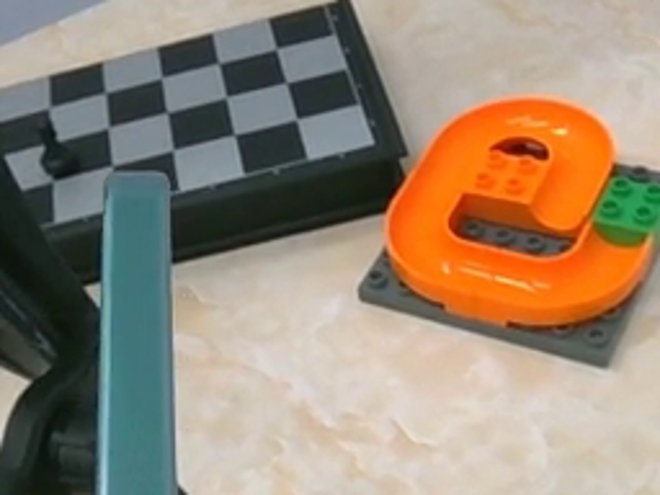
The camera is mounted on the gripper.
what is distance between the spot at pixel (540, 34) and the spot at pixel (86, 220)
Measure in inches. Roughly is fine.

It comes to 12 inches.

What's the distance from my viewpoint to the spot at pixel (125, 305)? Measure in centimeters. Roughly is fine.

Somewhere near 11 centimeters.

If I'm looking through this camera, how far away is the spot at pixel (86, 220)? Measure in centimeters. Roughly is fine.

It's roughly 61 centimeters from the lens.

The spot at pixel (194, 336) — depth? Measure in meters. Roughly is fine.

0.59 meters.

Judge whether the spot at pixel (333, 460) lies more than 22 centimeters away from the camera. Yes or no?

Yes

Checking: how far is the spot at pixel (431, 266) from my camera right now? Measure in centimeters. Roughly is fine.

56 centimeters, roughly.

